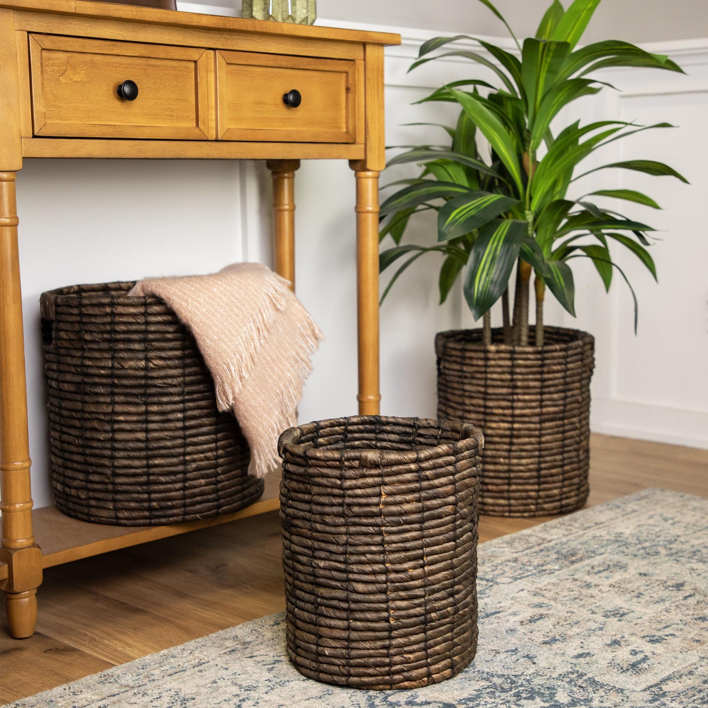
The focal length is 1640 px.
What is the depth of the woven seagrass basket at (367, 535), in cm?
191.7
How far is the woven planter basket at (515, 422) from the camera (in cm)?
255.7
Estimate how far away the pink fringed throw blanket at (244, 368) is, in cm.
221.7
